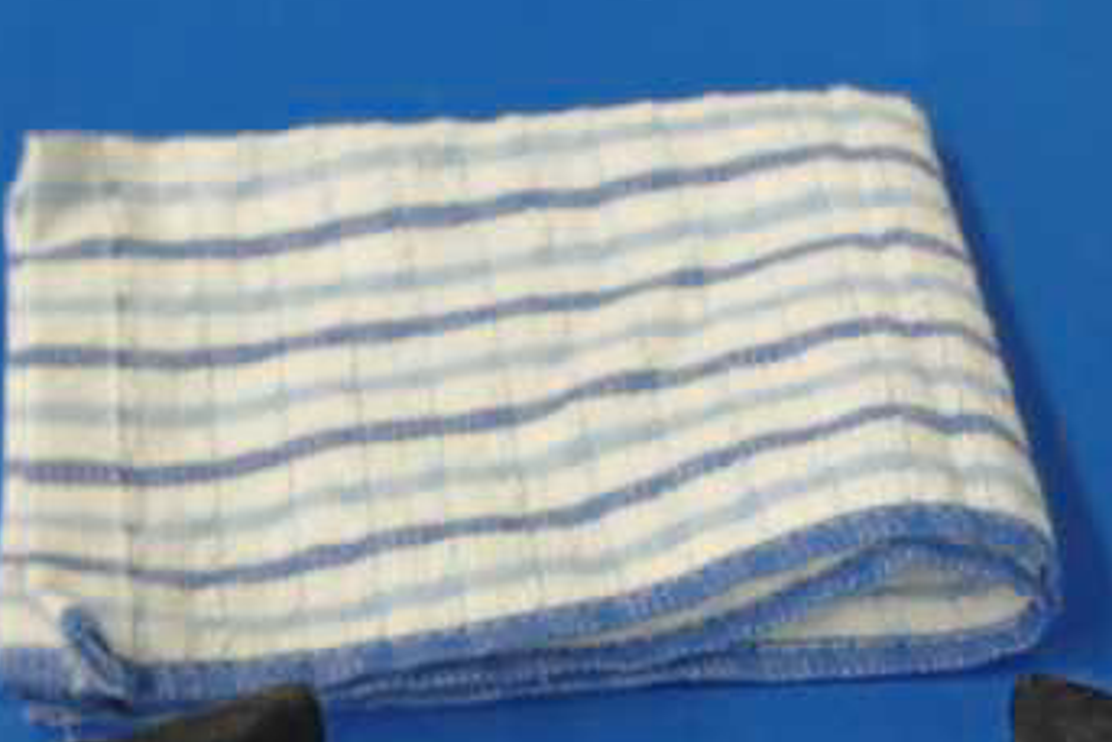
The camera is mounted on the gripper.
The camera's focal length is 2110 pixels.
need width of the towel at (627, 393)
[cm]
Looks like 17.4 cm.

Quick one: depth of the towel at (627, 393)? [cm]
About 37.1 cm.

